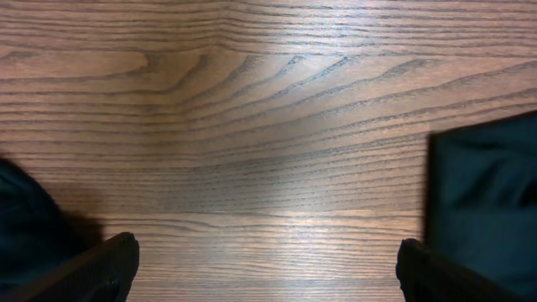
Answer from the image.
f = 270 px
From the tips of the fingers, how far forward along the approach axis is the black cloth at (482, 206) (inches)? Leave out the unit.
4.3
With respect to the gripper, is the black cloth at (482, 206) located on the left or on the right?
right
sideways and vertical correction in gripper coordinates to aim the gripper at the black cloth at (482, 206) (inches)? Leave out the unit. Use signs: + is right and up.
6.9, -2.6
